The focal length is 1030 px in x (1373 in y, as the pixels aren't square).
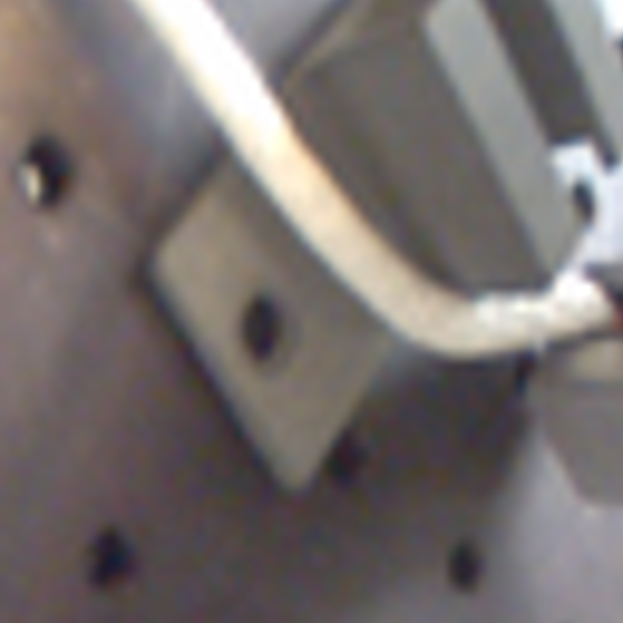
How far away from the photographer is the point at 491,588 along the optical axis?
0.149 meters

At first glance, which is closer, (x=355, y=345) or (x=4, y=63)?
(x=4, y=63)

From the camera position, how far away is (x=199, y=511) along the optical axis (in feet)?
0.404

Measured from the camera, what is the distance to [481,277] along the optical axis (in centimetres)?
12.4

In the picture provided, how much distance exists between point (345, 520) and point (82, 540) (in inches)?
1.46

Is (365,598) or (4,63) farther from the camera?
(365,598)

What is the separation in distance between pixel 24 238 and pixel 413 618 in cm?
6.7

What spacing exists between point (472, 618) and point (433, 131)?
0.059m

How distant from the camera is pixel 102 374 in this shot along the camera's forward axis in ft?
0.383

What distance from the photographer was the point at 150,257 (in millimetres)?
118

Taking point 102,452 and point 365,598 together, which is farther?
point 365,598

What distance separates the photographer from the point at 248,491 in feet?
0.417

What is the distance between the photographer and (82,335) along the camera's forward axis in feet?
0.379

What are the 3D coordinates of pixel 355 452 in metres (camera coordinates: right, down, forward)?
(0.006, 0.015, 0.140)

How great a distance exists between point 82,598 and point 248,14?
0.190ft

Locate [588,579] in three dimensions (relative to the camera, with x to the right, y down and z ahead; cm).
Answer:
(4.5, 3.3, 16.1)

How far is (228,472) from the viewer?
12.6 cm

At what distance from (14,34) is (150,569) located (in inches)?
1.95

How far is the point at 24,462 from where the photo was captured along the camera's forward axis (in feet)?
0.365

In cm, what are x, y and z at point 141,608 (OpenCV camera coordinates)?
(-2.0, 2.6, 11.9)
